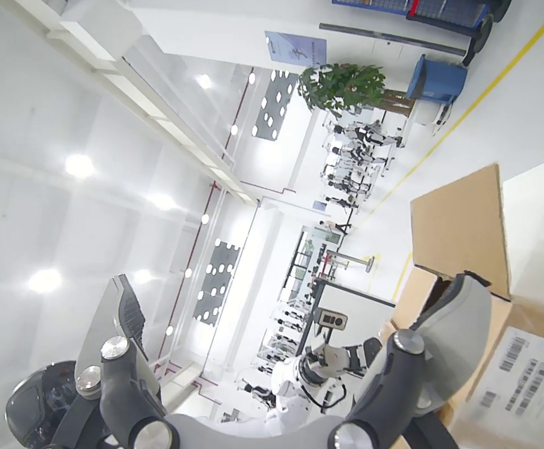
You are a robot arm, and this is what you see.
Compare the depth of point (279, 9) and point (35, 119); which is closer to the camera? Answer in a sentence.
It's point (279, 9).

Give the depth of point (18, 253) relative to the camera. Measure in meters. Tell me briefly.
3.46 m or so.

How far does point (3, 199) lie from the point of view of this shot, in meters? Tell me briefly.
3.23 m from the camera.

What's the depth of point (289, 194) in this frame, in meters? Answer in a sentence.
The depth is 6.04 m.

